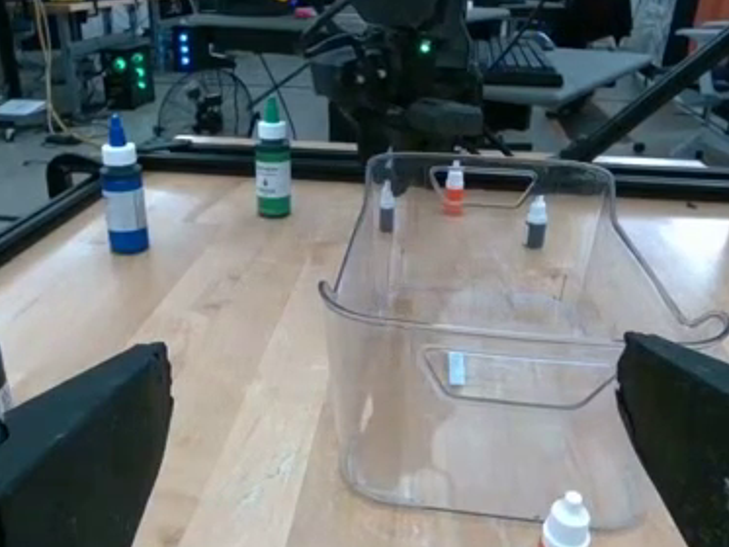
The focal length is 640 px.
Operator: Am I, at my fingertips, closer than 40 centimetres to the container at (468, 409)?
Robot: yes
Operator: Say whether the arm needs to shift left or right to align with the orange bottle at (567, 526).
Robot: right
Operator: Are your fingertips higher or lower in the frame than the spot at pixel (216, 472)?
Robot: higher
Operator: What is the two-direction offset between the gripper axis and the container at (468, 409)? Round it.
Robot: right: 5 centimetres and down: 11 centimetres
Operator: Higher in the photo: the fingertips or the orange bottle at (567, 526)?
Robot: the fingertips
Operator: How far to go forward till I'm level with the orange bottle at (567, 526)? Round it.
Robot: around 9 centimetres
